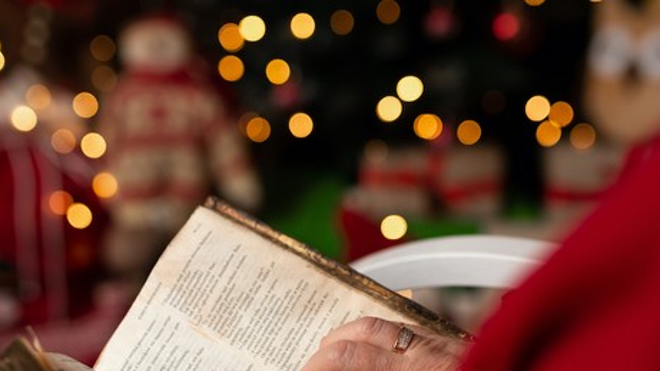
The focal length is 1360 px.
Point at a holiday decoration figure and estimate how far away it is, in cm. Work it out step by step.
Position in the image: (166, 145)
Edges: (141, 277), (169, 19)
Size in pixels = sqrt((169 - 141)**2 + (277 - 19)**2) = 260 px
Actual size ~ 37.1 cm
Distance = focal length * actual size / size in pixels = 1360 * 37.1 / 260 = 194.1 cm
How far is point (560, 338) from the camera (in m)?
0.463
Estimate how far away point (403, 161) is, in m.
2.076
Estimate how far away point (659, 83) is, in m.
1.924
